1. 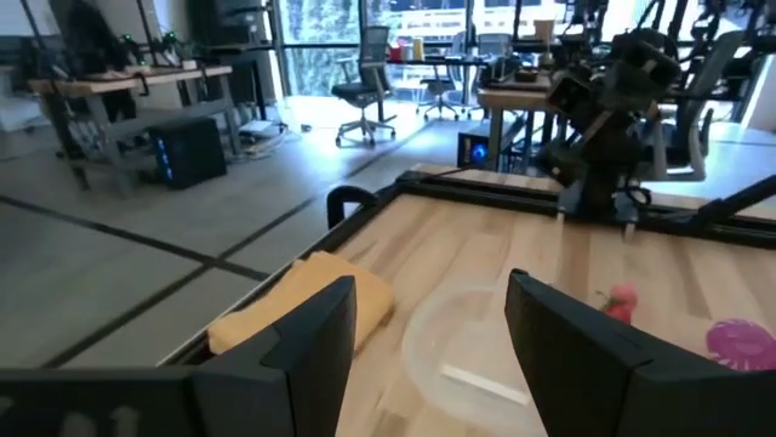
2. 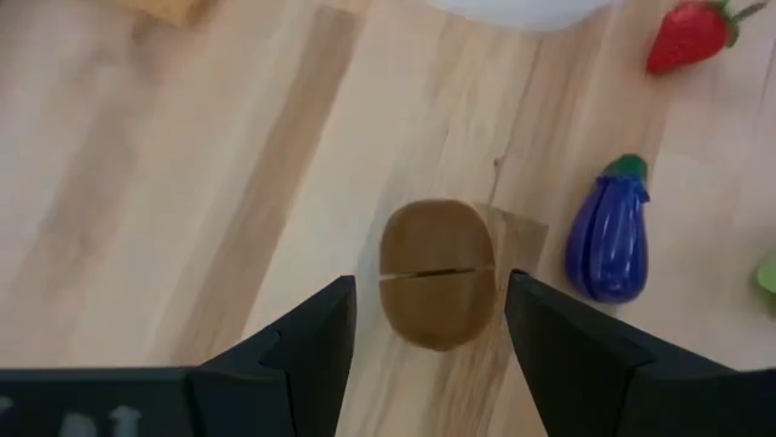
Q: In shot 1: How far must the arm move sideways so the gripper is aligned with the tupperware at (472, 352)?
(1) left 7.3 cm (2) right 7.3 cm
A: (2)
